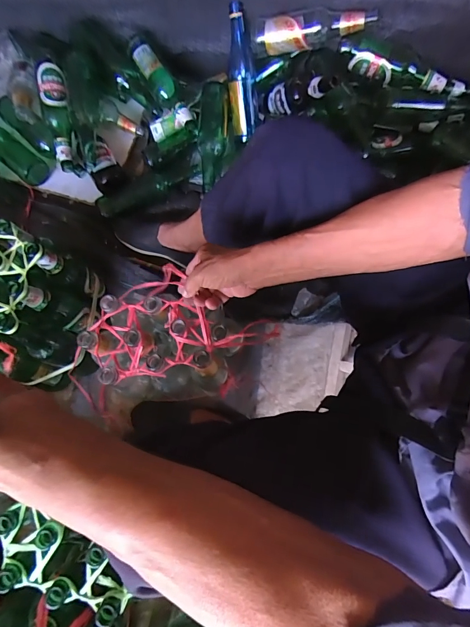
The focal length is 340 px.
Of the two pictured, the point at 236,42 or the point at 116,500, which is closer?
the point at 116,500

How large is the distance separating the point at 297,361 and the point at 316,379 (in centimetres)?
5.8

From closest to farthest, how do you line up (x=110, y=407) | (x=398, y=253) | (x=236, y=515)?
1. (x=236, y=515)
2. (x=398, y=253)
3. (x=110, y=407)

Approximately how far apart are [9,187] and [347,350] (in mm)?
888

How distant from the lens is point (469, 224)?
29.5 cm

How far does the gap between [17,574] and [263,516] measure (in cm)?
42.1

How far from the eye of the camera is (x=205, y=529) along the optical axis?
21.0cm

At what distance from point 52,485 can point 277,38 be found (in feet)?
2.920

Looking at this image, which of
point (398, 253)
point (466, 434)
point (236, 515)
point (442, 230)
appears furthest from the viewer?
point (398, 253)

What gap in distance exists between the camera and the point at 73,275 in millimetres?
652

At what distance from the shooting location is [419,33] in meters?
0.725

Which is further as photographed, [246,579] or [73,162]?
[73,162]

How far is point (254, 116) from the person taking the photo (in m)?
0.850

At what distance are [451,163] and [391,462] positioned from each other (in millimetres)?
807

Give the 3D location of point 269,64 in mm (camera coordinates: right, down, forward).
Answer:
(80, -577, 794)

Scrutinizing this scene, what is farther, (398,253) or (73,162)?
(73,162)

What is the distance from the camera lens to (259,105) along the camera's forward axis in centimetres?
87.5

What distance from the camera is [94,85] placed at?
0.788 metres

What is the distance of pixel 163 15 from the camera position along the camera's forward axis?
74.9 centimetres

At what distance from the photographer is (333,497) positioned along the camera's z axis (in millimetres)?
312

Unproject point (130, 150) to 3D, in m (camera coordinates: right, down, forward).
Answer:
(-0.260, -0.407, 0.857)

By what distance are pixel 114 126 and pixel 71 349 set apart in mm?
551

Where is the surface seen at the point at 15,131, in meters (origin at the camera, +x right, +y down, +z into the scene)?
(-0.522, -0.431, 0.815)
